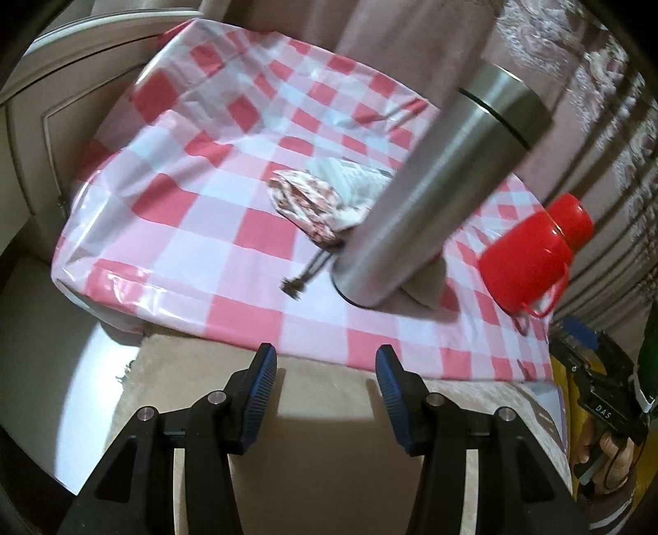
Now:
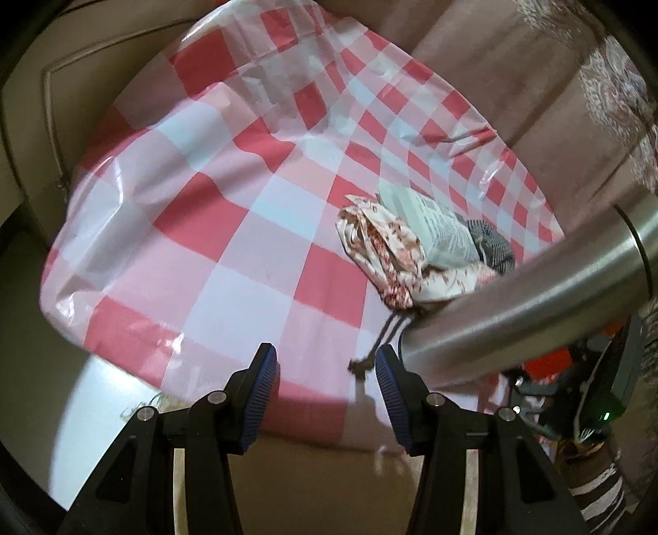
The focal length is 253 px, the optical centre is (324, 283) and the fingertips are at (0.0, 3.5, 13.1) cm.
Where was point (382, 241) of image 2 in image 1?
[302, 195]
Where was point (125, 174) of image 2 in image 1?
[109, 179]
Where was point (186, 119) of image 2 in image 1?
[147, 139]
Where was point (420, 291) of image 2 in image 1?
[336, 222]
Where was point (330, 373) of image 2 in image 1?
[265, 292]
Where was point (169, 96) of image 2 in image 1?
[133, 125]
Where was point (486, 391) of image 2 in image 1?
[445, 318]
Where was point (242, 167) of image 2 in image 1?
[192, 166]
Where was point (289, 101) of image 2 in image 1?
[225, 113]
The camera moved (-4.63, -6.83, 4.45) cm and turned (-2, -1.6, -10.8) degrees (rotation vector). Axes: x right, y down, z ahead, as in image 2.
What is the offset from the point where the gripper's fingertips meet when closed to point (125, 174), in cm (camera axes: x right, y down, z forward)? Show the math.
Match in image 1: (109, 179)
Lens distortion: too large to triangulate
Depth by eye: about 11.4 cm
Right of the camera: about -12.9 cm
Down from the camera: about -7.0 cm
Offset = (right, down, depth) - fingertips = (-12.9, -7.0, 11.4) - (0.0, 3.5, 13.1) = (-12.9, -10.5, -1.7) cm
Between the fingers? no
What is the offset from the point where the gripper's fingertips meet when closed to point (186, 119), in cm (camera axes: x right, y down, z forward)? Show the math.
Match in image 1: (147, 139)
Lens distortion: too large to triangulate
Depth by eye: about 14.7 cm
Right of the camera: about -10.9 cm
Down from the camera: about -13.0 cm
Offset = (right, down, depth) - fingertips = (-10.9, -13.0, 14.7) - (0.0, 3.5, 13.1) = (-10.9, -16.5, 1.6) cm
Between the fingers? no
